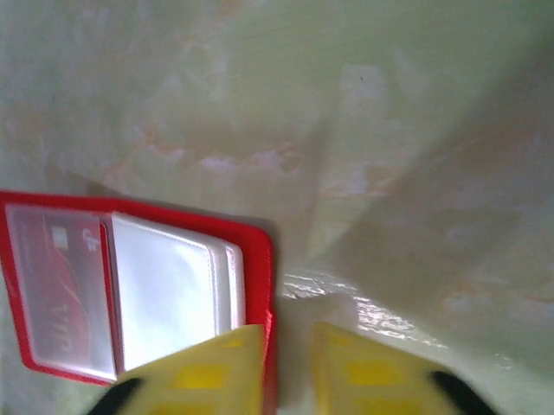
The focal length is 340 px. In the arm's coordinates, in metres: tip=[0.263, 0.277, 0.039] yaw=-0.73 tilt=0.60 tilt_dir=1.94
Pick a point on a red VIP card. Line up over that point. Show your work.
Red VIP card: pixel (56, 242)
Going straight down, the gripper lands at: (325, 302)
Error right in the image ≈ -0.138 m
Error up in the image ≈ 0.010 m
Image right, in the arm's axes = (cos(yaw), sin(yaw)) = (cos(-0.73), sin(-0.73)) = (0.745, -0.667)
Image up, in the arm's axes = (-sin(yaw), cos(yaw)) = (0.667, 0.745)
Move = error right × image right + error up × image up = -0.138 × (0.745, -0.667) + 0.010 × (0.667, 0.745) = (-0.096, 0.099) m
Target = tip + move = (0.263, 0.277) + (-0.096, 0.099) = (0.167, 0.376) m
Distance to move = √((-0.096)² + 0.099²) = 0.138 m
Already lined up (within 0.02 m)? 0.138 ≥ 0.02, so no
